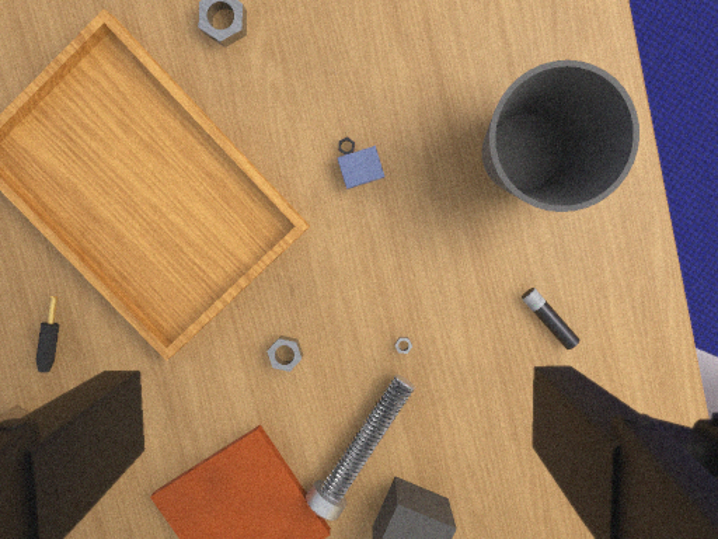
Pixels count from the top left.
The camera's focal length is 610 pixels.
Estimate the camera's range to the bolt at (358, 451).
about 14.9in
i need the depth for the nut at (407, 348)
about 15.2in
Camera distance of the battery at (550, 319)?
about 14.8in
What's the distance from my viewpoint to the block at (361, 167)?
about 14.4in
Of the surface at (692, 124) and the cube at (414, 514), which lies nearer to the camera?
the cube at (414, 514)
